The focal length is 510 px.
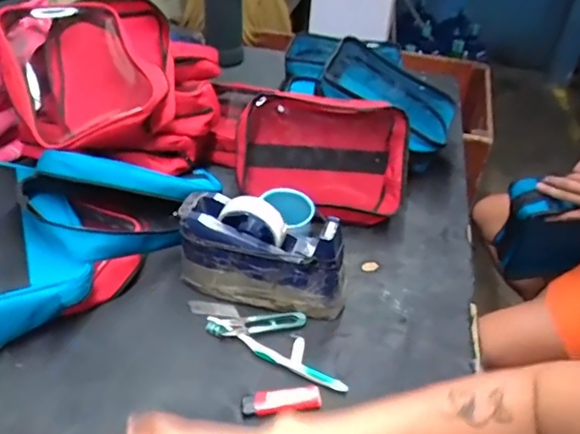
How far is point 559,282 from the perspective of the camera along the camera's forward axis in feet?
3.181

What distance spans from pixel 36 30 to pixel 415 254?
0.638m

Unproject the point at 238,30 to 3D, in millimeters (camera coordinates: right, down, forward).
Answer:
(-123, -447, 1213)

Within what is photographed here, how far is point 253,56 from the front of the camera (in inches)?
50.86

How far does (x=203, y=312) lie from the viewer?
0.624 m

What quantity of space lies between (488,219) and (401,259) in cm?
58.9

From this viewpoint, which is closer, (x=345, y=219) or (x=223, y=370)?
(x=223, y=370)

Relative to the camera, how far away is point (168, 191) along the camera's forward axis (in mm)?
677

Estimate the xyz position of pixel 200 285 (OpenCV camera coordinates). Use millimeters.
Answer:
(-113, 86, 640)

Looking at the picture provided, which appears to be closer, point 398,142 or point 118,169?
point 118,169

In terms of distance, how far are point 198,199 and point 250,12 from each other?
153.5 centimetres

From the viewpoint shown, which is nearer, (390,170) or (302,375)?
(302,375)

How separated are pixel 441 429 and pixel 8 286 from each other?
44.7 cm

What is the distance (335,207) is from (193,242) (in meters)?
0.231

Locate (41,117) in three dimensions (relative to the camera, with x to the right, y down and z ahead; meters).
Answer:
(-0.357, -0.143, 0.730)

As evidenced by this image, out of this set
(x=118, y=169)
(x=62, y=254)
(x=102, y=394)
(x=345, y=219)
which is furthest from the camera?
(x=345, y=219)

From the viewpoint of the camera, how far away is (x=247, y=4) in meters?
1.927

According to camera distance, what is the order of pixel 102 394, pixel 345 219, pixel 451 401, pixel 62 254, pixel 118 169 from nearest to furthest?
1. pixel 451 401
2. pixel 102 394
3. pixel 62 254
4. pixel 118 169
5. pixel 345 219

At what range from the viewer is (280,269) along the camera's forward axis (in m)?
0.593

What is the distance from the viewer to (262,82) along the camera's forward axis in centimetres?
134.0

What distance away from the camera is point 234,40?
4.001ft

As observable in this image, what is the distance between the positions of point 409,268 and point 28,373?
19.09 inches

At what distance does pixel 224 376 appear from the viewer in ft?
1.771
